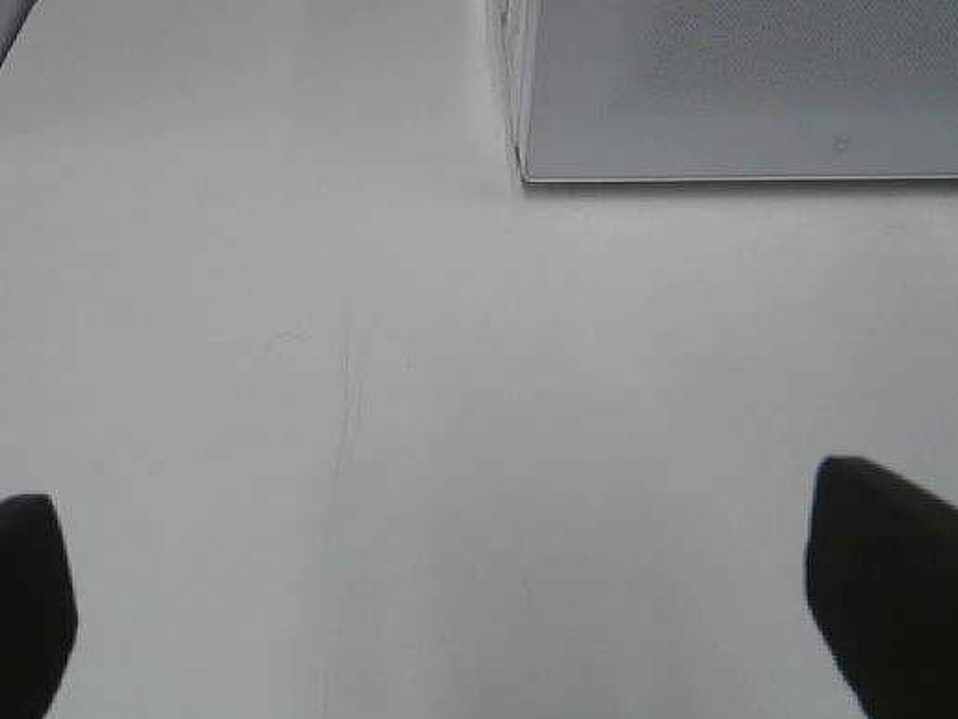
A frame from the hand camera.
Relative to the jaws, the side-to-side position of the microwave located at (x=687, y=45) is 12.9 cm right.
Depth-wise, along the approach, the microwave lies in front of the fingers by 37.7 cm.
